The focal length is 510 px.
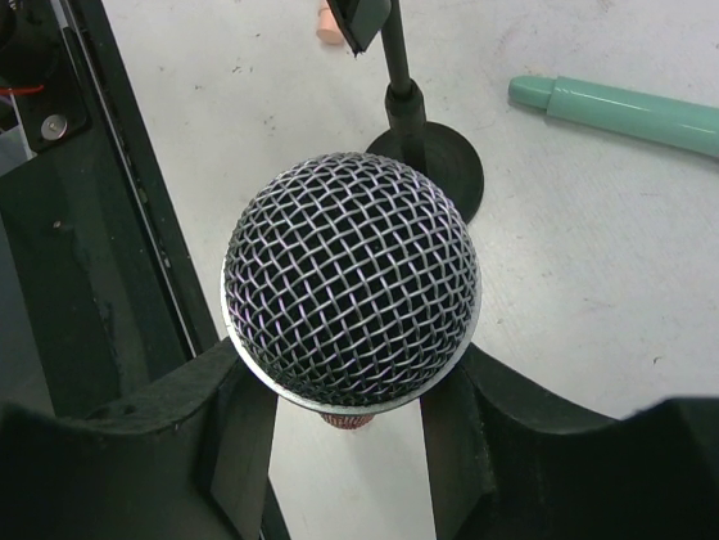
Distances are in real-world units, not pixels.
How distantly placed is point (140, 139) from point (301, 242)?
19.01 inches

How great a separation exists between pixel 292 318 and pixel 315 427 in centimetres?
34.5

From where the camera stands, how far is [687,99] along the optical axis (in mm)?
413

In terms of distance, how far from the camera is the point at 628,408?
37.5cm

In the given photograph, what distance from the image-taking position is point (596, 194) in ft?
1.348

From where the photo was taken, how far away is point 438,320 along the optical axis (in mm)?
95

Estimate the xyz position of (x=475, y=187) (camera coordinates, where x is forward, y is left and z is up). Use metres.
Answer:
(0.420, -0.097, 0.069)

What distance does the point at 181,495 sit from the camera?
64 millimetres

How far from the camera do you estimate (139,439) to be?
52 millimetres

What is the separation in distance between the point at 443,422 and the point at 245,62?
0.477 metres

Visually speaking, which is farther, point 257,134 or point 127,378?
point 257,134

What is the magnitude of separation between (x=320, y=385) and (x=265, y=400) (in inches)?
1.23

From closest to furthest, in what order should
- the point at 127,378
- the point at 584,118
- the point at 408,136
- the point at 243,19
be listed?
the point at 408,136 < the point at 584,118 < the point at 127,378 < the point at 243,19

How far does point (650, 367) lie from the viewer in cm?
37.8

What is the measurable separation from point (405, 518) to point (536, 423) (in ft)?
1.189

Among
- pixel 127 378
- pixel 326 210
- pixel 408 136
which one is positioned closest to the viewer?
pixel 326 210

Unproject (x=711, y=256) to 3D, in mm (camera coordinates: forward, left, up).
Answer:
(385, -272, 10)

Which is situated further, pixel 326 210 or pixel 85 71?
pixel 85 71

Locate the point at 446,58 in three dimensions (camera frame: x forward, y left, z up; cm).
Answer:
(46.0, -8.0, 19.5)

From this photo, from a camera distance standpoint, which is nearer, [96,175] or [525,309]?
[525,309]

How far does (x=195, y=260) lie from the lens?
46.4cm

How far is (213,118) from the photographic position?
492 mm

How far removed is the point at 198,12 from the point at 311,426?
433 mm
